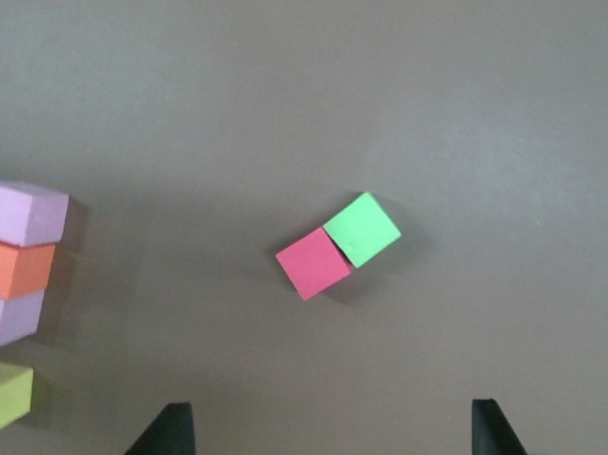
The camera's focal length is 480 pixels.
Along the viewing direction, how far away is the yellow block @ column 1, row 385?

55.7 cm

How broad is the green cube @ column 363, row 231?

5.9 cm

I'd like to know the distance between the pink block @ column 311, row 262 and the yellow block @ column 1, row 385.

40.7 cm

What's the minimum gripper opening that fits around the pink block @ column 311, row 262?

6.0 cm

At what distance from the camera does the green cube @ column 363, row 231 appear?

49.6 cm

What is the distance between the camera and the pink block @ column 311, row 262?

50.4 cm

